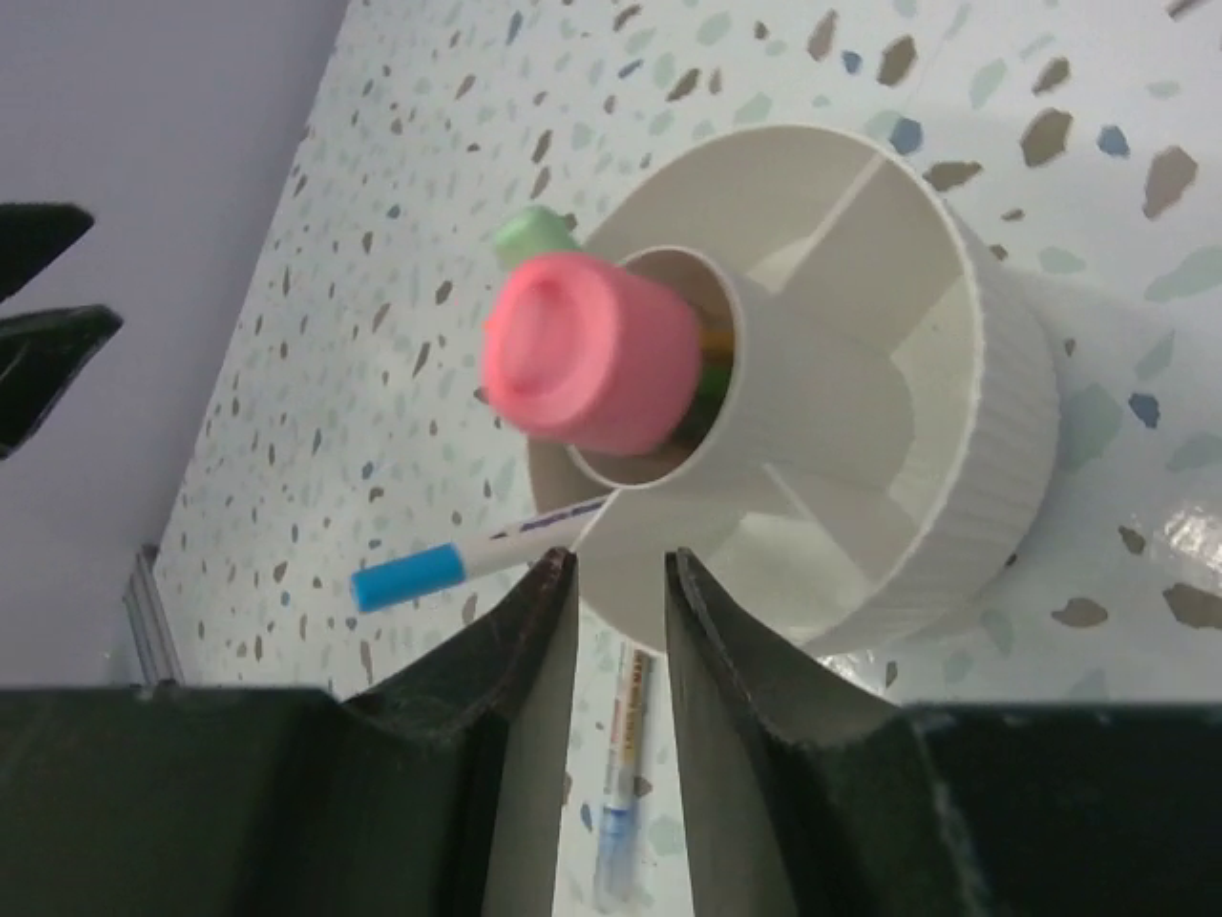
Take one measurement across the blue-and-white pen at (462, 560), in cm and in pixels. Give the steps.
Actual size ≈ 7.1 cm
Edges: (354, 595), (589, 519)
Size in pixels = √((589 − 354)² + (595 − 519)²) = 247 px
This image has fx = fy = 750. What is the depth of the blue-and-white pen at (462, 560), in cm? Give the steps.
Distance from the camera = focal length × actual size / size in pixels = 750 × 7.1 / 247 = 21.6 cm
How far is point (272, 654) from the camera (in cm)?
58.5
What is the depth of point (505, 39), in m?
0.48
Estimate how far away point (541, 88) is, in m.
0.44
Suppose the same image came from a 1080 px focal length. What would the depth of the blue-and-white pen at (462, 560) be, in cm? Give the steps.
Distance from the camera = focal length × actual size / size in pixels = 1080 × 7.1 / 247 = 31.0 cm
